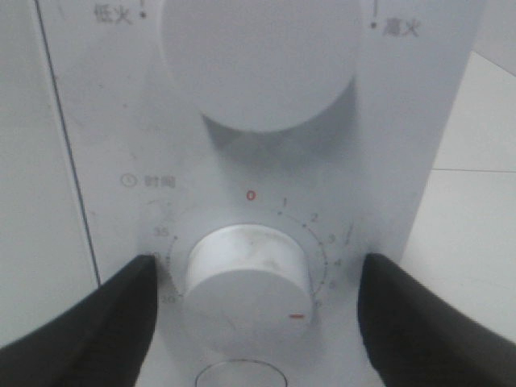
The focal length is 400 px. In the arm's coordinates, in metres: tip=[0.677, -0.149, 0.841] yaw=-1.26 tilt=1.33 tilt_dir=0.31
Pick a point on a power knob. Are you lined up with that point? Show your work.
Power knob: pixel (258, 64)
Spot straight below the gripper: (259, 282)
Offset right in the picture ≈ -0.002 m
Offset up in the picture ≈ -0.004 m
Picture right, in the arm's axes = (cos(yaw), sin(yaw)) = (cos(-1.26), sin(-1.26)) = (0.306, -0.952)
Picture up, in the arm's axes = (-sin(yaw), cos(yaw)) = (0.952, 0.306)
Move = offset right · picture right + offset up · picture up = -0.002 · (0.306, -0.952) + (-0.004) · (0.952, 0.306) = (-0.004, 0.001) m
Target = tip + move = (0.677, -0.149) + (-0.004, 0.001) = (0.673, -0.148) m
Length of the move = √((-0.004)² + 0.001²) = 0.004 m
Lined up (within 0.02 m)? 0.004 < 0.02, so yes
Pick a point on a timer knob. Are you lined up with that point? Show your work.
Timer knob: pixel (247, 277)
Spot straight below the gripper: (259, 282)
Offset right in the picture ≈ -0.003 m
Offset up in the picture ≈ -0.010 m
Picture right, in the arm's axes = (cos(yaw), sin(yaw)) = (cos(-1.26), sin(-1.26)) = (0.306, -0.952)
Picture up, in the arm's axes = (-sin(yaw), cos(yaw)) = (0.952, 0.306)
Move = offset right · picture right + offset up · picture up = -0.003 · (0.306, -0.952) + (-0.010) · (0.952, 0.306) = (-0.010, 0.000) m
Target = tip + move = (0.677, -0.149) + (-0.010, 0.000) = (0.667, -0.149) m
Length of the move = √((-0.010)² + 0.000²) = 0.010 m
Lined up (within 0.02 m)? 0.010 < 0.02, so yes
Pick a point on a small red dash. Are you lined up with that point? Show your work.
Small red dash: pixel (296, 316)
Spot straight below the gripper: (259, 282)
Offset right in the picture ≈ 0.010 m
Offset up in the picture ≈ -0.011 m
Picture right, in the arm's axes = (cos(yaw), sin(yaw)) = (cos(-1.26), sin(-1.26)) = (0.306, -0.952)
Picture up, in the arm's axes = (-sin(yaw), cos(yaw)) = (0.952, 0.306)
Move = offset right · picture right + offset up · picture up = 0.010 · (0.306, -0.952) + (-0.011) · (0.952, 0.306) = (-0.007, -0.013) m
Target = tip + move = (0.677, -0.149) + (-0.007, -0.013) = (0.670, -0.162) m
Length of the move = √((-0.007)² + (-0.013)²) = 0.015 m
Lined up (within 0.02 m)? 0.015 < 0.02, so yes
